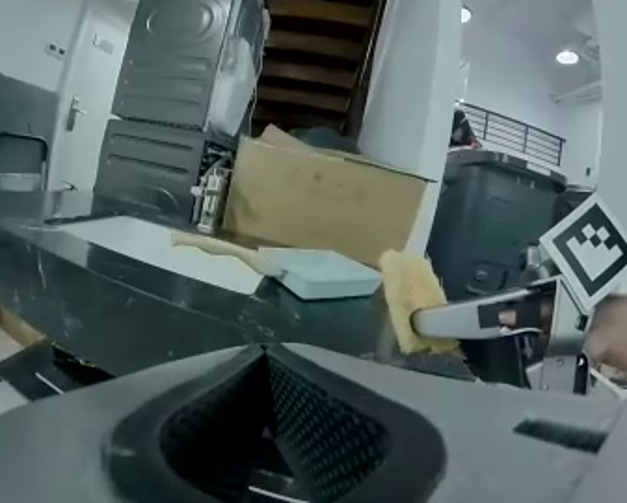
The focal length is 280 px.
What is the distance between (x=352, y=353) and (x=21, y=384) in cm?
87.3

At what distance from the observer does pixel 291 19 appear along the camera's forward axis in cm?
165.8

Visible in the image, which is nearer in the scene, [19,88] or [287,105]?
[19,88]

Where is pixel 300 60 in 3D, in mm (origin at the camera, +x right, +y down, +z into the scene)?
(-59, -1629, 2086)

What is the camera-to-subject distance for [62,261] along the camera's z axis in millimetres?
298

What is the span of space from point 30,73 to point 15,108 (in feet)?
1.27

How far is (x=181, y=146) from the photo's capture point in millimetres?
968

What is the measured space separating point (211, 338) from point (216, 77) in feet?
3.39

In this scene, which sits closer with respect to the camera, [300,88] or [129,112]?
[129,112]

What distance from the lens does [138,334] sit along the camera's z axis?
0.31 m

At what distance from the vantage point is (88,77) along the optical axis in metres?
1.86

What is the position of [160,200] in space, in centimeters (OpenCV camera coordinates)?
(-61.3, -19.8, 101.0)

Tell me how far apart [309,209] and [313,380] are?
69.5 centimetres

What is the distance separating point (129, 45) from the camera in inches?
33.79

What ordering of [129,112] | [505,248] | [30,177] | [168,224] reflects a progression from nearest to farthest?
[168,224] → [129,112] → [505,248] → [30,177]

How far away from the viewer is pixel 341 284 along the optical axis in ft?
1.52

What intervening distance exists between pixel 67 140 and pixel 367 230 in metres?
2.84

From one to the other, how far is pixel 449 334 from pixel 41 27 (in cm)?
301.4

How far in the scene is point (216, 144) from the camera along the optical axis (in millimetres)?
1063

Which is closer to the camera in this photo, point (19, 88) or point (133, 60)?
point (133, 60)

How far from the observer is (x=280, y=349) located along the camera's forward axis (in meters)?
0.11

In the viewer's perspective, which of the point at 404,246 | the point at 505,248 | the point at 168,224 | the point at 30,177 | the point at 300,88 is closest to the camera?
the point at 168,224

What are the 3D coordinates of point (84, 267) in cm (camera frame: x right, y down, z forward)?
(-30.0, 3.1, 30.0)
